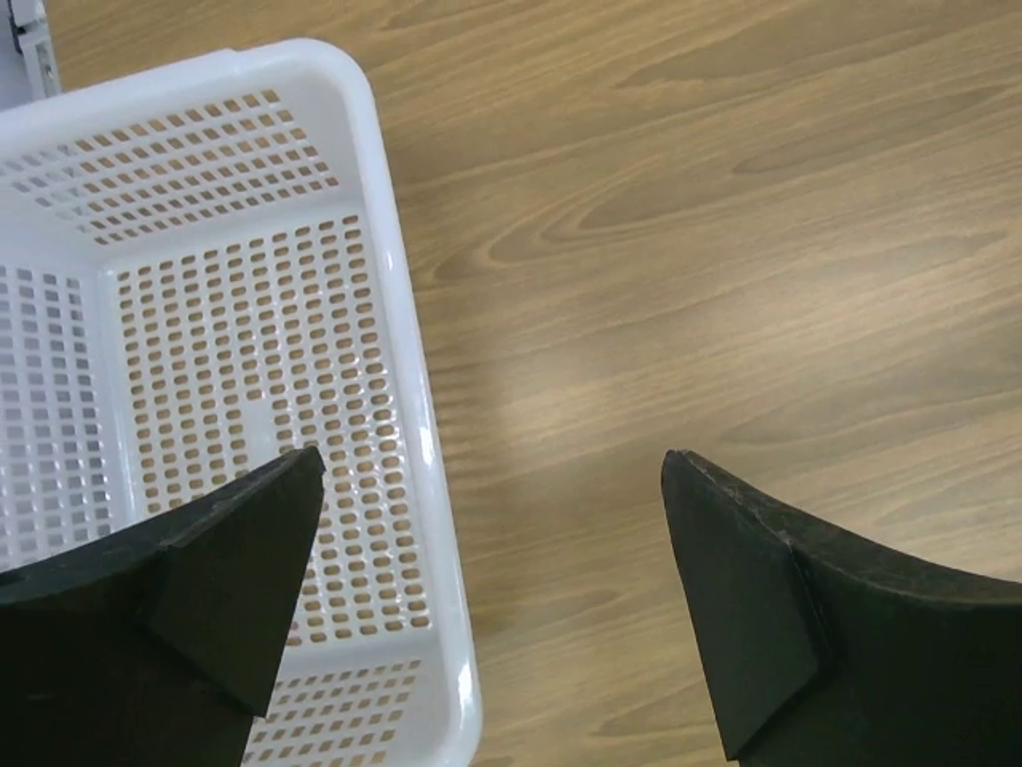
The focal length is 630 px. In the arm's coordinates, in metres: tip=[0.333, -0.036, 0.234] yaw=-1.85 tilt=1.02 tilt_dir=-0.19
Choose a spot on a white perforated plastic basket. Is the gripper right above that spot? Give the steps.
White perforated plastic basket: pixel (208, 310)
Spot straight below the gripper: (559, 467)
Gap right in the picture ≈ -0.220 m
Gap up in the picture ≈ 0.099 m
Picture right, in the arm's axes = (cos(yaw), sin(yaw)) = (cos(-1.85), sin(-1.85)) = (-0.276, -0.961)
Picture up, in the arm's axes = (-sin(yaw), cos(yaw)) = (0.961, -0.276)
Move = gap right × picture right + gap up × picture up = -0.220 × (-0.276, -0.961) + 0.099 × (0.961, -0.276) = (0.156, 0.184) m
Goal = tip + move = (0.333, -0.036) + (0.156, 0.184) = (0.489, 0.148) m
Length of the move = √(0.156² + 0.184²) = 0.241 m
Lined up (within 0.02 m)? 0.241 ≥ 0.02, so no
